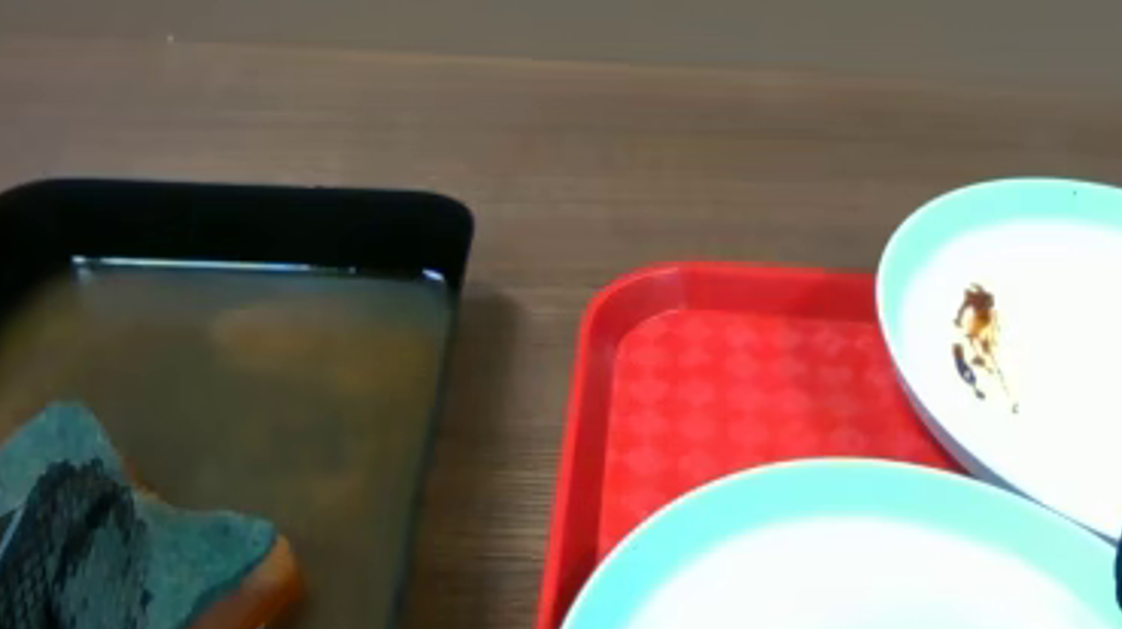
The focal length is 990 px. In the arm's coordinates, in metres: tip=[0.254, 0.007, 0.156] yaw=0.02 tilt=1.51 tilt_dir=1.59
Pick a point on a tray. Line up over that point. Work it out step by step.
Tray: at (719, 387)
Where the gripper would land: below the picture
Gap right in the picture: about 0.042 m
Gap up in the picture: about 0.205 m
Picture right, in the arm's axes = (cos(yaw), sin(yaw)) = (cos(0.02), sin(0.02)) = (1.000, 0.020)
Picture up, in the arm's axes = (-sin(yaw), cos(yaw)) = (-0.020, 1.000)
Move = gap right * picture right + gap up * picture up = 0.042 * (1.000, 0.020) + 0.205 * (-0.020, 1.000) = (0.038, 0.206) m
Goal = tip + move = (0.254, 0.007) + (0.038, 0.206) = (0.292, 0.213) m
Distance to move = sqrt(0.038^2 + 0.206^2) = 0.209 m
Lined up to begin with (within 0.02 m)? 0.209 >= 0.02, so no
